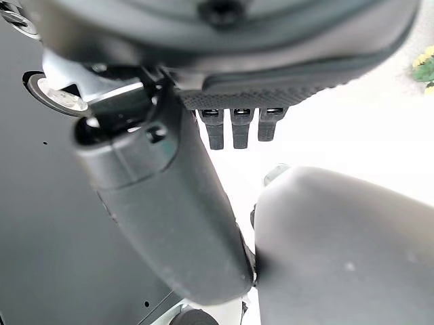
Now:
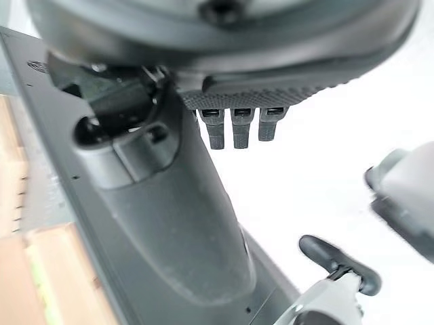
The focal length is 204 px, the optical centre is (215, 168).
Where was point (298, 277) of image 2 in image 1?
hidden
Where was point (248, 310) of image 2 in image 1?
[146, 304]
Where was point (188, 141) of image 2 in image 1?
on the gripper
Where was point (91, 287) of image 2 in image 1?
out of view
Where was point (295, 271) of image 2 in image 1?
hidden
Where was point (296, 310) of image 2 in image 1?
[183, 307]
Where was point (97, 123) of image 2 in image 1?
on the gripper
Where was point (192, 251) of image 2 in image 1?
moved
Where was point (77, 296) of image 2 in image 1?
out of view
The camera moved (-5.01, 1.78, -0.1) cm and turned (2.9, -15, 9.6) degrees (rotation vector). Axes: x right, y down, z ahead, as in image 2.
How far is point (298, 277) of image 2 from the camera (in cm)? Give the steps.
Same point in image 1: hidden, so can't triangulate
Estimated depth ≈ 56.2 cm
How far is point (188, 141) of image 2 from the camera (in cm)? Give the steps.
Same point in image 1: it moves with the camera, so can't triangulate
Estimated depth ≈ 6.2 cm
